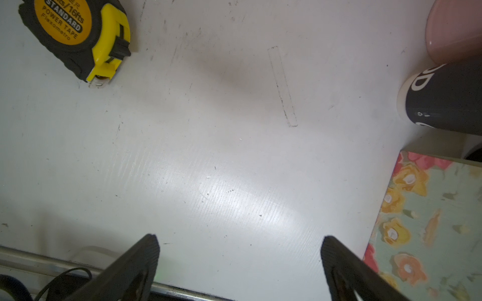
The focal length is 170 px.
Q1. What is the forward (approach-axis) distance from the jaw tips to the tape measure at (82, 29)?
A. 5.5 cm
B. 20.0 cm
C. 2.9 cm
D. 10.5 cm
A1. D

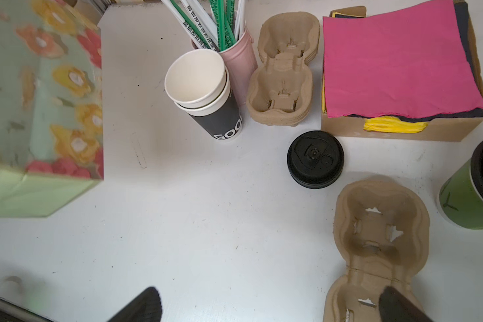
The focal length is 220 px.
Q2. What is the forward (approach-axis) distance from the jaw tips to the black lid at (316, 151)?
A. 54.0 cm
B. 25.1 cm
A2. B

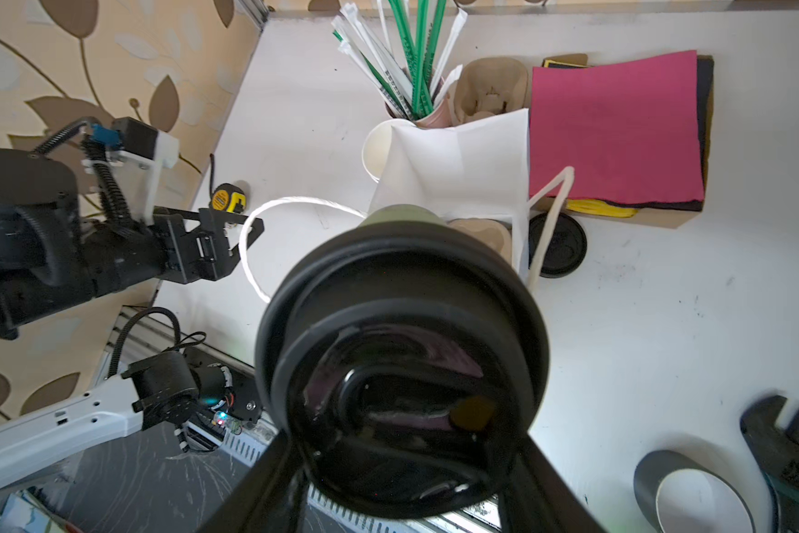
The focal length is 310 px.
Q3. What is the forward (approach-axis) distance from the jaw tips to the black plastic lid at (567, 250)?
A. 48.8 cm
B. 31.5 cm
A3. B

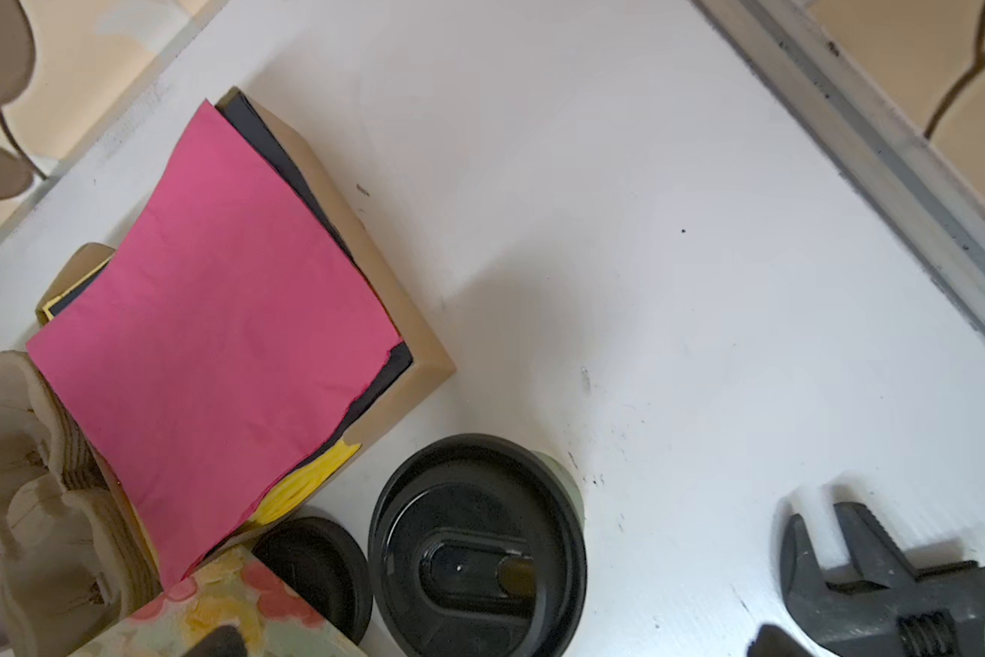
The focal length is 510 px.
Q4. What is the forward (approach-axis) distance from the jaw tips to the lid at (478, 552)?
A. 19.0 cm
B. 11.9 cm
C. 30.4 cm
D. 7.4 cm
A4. D

